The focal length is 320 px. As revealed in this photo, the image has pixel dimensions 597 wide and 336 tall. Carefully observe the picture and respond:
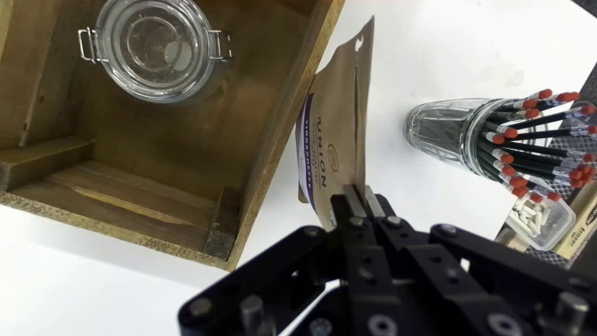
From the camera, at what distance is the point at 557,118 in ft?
0.900

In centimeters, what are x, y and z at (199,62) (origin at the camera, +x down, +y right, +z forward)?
(-9.1, -8.2, 27.6)

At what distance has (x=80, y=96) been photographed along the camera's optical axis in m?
0.347

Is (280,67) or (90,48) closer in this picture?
(90,48)

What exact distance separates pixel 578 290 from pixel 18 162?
335 millimetres

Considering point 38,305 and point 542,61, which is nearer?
point 38,305

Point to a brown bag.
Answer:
[336,135]

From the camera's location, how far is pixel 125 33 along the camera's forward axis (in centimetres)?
26.1

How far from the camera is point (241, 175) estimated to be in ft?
1.326

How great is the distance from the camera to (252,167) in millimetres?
386

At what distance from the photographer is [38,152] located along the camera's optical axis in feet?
0.918

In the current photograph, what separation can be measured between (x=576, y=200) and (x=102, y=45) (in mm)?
759

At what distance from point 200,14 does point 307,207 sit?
26.4 centimetres

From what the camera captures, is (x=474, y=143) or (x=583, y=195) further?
(x=583, y=195)

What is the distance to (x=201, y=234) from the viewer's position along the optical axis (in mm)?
308

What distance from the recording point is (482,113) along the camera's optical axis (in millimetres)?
292

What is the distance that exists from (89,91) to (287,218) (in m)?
0.277

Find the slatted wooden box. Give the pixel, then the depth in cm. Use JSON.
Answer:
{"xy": [277, 139], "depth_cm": 26.3}

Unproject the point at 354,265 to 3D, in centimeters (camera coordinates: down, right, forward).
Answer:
(2.8, 1.8, 9.3)

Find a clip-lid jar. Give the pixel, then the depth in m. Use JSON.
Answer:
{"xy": [159, 51], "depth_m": 0.268}
